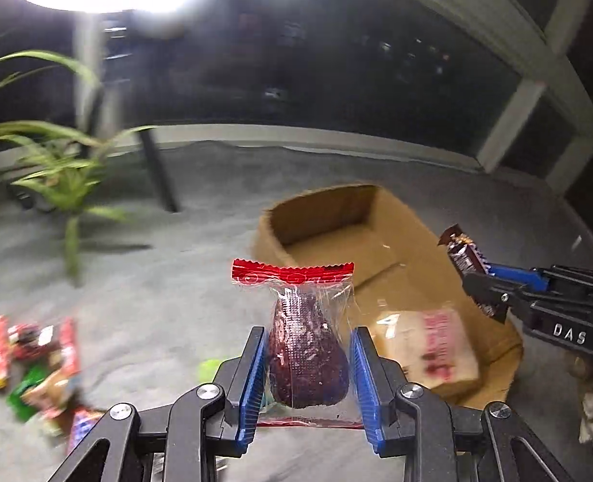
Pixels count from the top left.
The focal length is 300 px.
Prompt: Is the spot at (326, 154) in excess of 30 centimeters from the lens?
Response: Yes

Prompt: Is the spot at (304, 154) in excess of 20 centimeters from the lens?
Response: Yes

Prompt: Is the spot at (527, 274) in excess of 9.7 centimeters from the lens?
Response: Yes

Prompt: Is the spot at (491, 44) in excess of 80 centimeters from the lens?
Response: No

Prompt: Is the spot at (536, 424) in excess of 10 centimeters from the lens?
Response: Yes

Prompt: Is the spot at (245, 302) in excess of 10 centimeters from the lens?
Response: Yes

